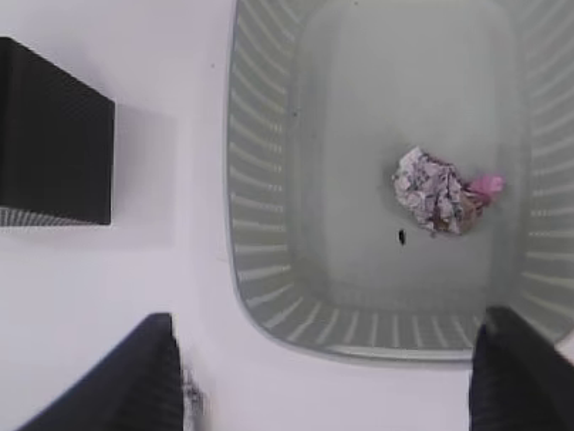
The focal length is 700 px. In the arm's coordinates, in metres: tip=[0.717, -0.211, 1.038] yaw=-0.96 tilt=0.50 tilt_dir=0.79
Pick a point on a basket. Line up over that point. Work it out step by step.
Basket: at (429, 19)
Going straight down, the gripper lands at: (360, 260)
Error right in the image ~ 0.039 m
Error up in the image ~ 0.133 m
Image right, in the arm's axes = (cos(yaw), sin(yaw)) = (cos(-0.96), sin(-0.96)) = (0.574, -0.819)
Image up, in the arm's axes = (-sin(yaw), cos(yaw)) = (0.819, 0.574)
Move = error right * image right + error up * image up = 0.039 * (0.574, -0.819) + 0.133 * (0.819, 0.574) = (0.131, 0.044) m
Target = tip + move = (0.717, -0.211) + (0.131, 0.044) = (0.848, -0.167) m
Distance to move = sqrt(0.131**2 + 0.044**2) = 0.138 m
Lined up before moving (within 0.02 m)? 0.138 >= 0.02, so no
